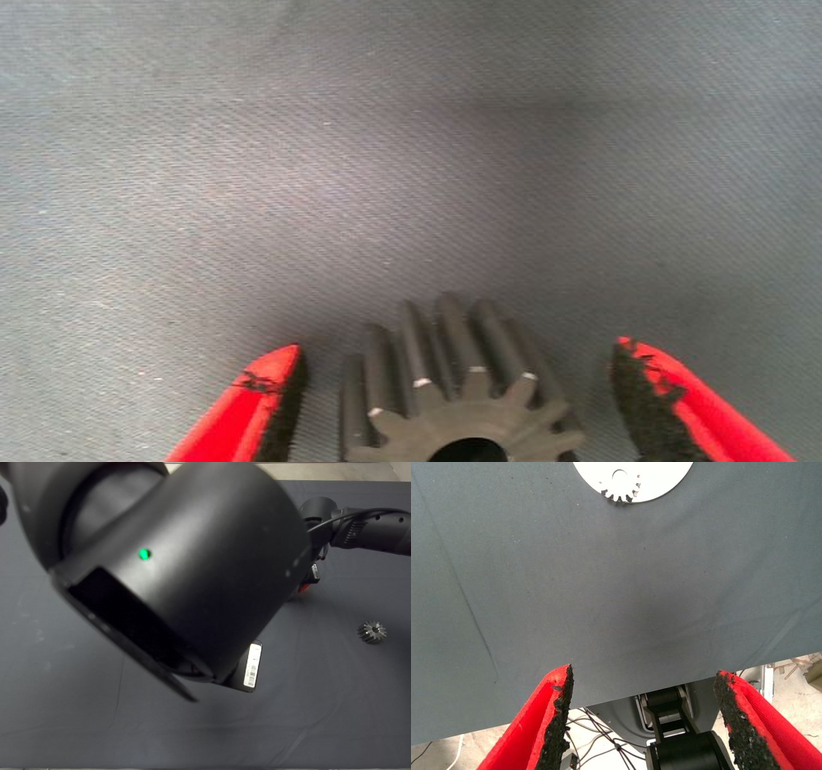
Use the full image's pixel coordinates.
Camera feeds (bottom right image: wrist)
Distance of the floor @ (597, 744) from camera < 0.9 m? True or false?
false
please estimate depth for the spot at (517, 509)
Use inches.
That's 10.8 in.
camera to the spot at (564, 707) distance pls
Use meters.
That's 0.079 m.
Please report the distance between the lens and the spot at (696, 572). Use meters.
That's 0.305 m.
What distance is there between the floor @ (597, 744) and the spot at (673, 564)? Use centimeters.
That's roughly 145.3 cm.
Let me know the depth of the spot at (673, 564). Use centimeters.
The spot at (673, 564) sits about 30.1 cm away.
